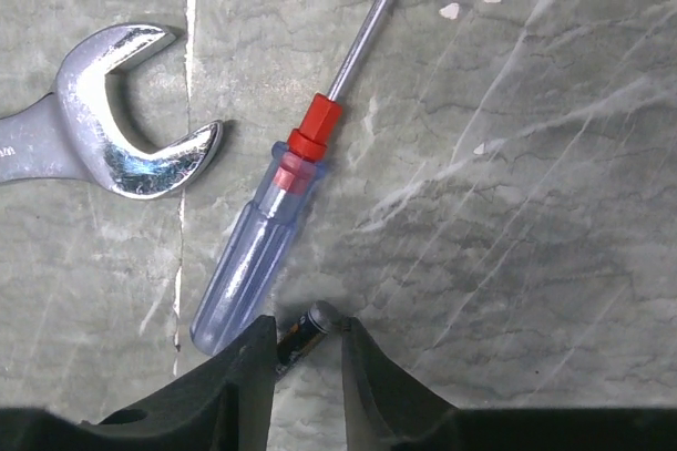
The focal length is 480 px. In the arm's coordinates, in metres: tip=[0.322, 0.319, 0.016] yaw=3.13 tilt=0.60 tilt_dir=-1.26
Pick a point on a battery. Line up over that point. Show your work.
Battery: pixel (317, 324)
Where the gripper would land: (306, 323)
Gap right in the image: about 0.004 m
Gap up in the image: about 0.000 m
Image right, in the arm's axes = (cos(yaw), sin(yaw)) = (cos(3.13), sin(3.13)) = (-1.000, 0.012)
Image up, in the arm's axes = (-sin(yaw), cos(yaw)) = (-0.012, -1.000)
Move = gap right * image right + gap up * image up = 0.004 * (-1.000, 0.012) + 0.000 * (-0.012, -1.000) = (-0.004, 0.000) m
Target = tip + move = (0.322, 0.319) + (-0.004, 0.000) = (0.318, 0.319) m
Length of the move = sqrt((-0.004)^2 + 0.000^2) = 0.004 m
Lined up already (within 0.02 m)? 0.004 < 0.02, so yes
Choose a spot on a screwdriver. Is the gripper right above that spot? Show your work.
Screwdriver: pixel (268, 222)
Where the gripper would land: (306, 323)
Gap right in the image: about -0.007 m
Gap up in the image: about 0.034 m
Image right, in the arm's axes = (cos(yaw), sin(yaw)) = (cos(3.13), sin(3.13)) = (-1.000, 0.012)
Image up, in the arm's axes = (-sin(yaw), cos(yaw)) = (-0.012, -1.000)
Move = gap right * image right + gap up * image up = -0.007 * (-1.000, 0.012) + 0.034 * (-0.012, -1.000) = (0.007, -0.034) m
Target = tip + move = (0.322, 0.319) + (0.007, -0.034) = (0.329, 0.285) m
Length of the move = sqrt(0.007^2 + (-0.034)^2) = 0.035 m
Lined up (within 0.02 m)? 0.035 >= 0.02, so no
